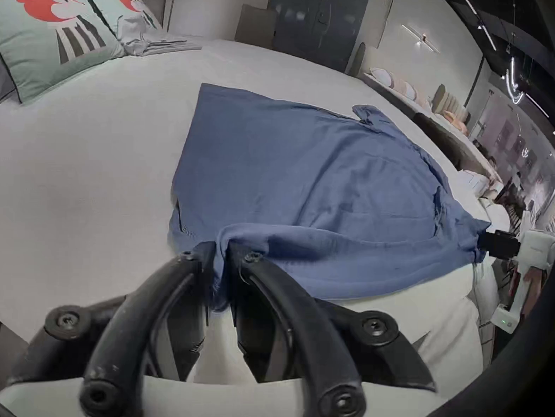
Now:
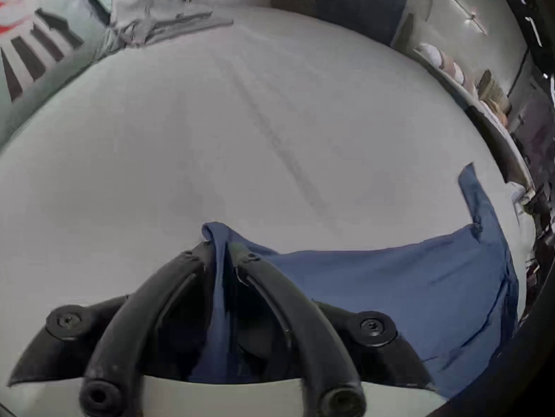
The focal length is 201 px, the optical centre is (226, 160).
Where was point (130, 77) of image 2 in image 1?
[137, 69]
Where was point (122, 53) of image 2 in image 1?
[127, 58]
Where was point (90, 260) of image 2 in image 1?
[122, 122]
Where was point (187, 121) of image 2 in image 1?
[174, 85]
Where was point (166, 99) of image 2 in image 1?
[161, 78]
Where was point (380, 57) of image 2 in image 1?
[315, 73]
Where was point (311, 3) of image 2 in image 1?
[269, 38]
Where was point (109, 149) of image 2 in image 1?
[132, 91]
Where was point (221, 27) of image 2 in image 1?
[193, 50]
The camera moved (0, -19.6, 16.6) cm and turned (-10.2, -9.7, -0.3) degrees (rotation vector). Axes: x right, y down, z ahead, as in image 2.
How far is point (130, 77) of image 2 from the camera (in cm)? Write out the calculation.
In image 1: (137, 69)
Lens distortion: too large to triangulate
Depth by eye ≈ 29.7 cm
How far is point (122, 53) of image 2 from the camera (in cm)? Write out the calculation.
In image 1: (127, 58)
Lens distortion: too large to triangulate
Depth by eye ≈ 36.5 cm
